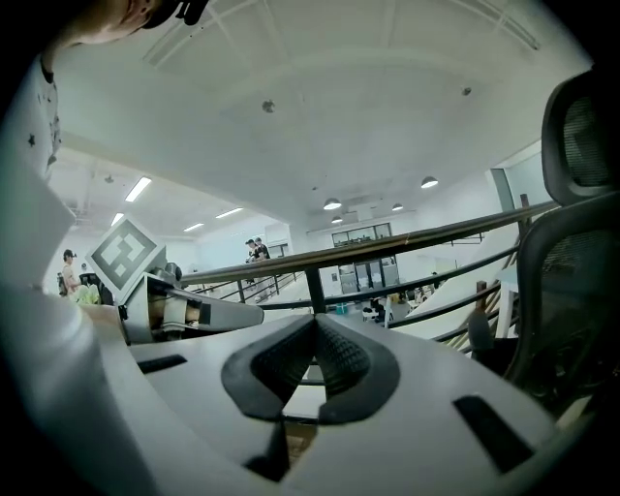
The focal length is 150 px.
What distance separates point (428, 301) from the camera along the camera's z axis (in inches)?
74.37

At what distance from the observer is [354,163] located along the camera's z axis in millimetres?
3926

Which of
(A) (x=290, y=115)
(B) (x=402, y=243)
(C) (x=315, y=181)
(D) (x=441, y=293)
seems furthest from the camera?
(C) (x=315, y=181)

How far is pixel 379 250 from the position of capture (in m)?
0.616

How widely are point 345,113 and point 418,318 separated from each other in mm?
3565

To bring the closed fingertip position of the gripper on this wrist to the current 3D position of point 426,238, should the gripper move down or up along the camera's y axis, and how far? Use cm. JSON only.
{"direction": "up", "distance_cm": 7.5}

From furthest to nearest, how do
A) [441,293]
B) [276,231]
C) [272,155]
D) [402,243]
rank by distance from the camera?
1. [276,231]
2. [272,155]
3. [441,293]
4. [402,243]

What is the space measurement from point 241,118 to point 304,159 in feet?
5.966

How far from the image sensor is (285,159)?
333.0 cm

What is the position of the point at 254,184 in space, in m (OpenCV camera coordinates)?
(-1.294, -1.286, 2.932)

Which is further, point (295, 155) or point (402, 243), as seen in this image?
point (295, 155)

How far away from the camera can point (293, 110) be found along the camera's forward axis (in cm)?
217.1

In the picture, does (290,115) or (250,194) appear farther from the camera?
(250,194)

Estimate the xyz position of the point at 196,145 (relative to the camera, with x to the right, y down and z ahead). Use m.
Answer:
(-1.659, -1.382, 1.503)

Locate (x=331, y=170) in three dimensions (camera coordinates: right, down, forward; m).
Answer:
(0.538, -2.189, 4.131)

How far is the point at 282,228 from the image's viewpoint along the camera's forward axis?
5.502 m

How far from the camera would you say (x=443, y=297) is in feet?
6.156

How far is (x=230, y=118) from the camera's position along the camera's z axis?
1.863 meters

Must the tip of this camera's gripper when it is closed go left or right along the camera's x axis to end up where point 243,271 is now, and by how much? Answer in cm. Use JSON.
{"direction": "left", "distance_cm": 37.3}

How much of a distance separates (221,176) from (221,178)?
0.034m

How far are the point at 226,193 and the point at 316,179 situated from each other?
113.31 inches

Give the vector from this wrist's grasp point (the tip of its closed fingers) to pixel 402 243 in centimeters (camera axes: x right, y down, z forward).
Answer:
(40.1, -5.3, 48.9)

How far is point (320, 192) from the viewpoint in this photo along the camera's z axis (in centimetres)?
503.4

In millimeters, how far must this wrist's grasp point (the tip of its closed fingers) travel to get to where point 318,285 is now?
588

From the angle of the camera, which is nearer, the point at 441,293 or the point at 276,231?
the point at 441,293

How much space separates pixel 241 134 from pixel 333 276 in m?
7.002

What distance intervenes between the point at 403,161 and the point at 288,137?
3.506m
